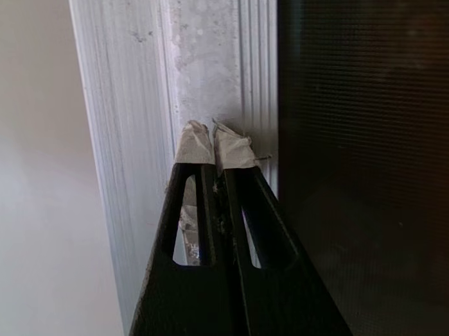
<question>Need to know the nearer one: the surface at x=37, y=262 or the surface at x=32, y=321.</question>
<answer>The surface at x=37, y=262 sits closer.</answer>
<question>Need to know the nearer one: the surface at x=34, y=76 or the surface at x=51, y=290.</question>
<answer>The surface at x=34, y=76 sits closer.</answer>
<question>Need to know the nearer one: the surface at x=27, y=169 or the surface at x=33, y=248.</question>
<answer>The surface at x=27, y=169 sits closer.</answer>
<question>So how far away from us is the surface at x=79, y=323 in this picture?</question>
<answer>Roughly 58.4 cm.</answer>
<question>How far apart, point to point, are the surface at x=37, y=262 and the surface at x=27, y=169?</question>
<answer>My estimate is 16.0 cm.</answer>
